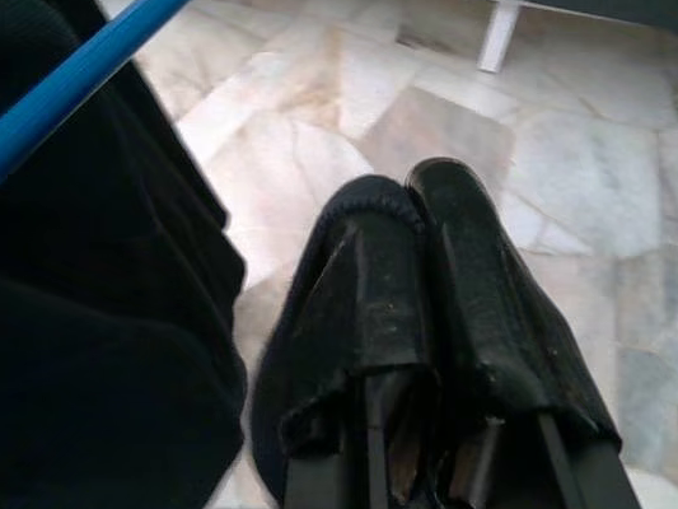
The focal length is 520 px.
Query: Does pixel column 579, row 162 or pixel column 46, row 124 sit farther from the camera?
Result: pixel column 579, row 162
Query: From the camera, how far is pixel column 330, row 210?
Result: 7.8 centimetres
Query: Compare the depth of pixel column 397, row 80 and pixel column 672, row 233. Which is farther?
Result: pixel column 397, row 80
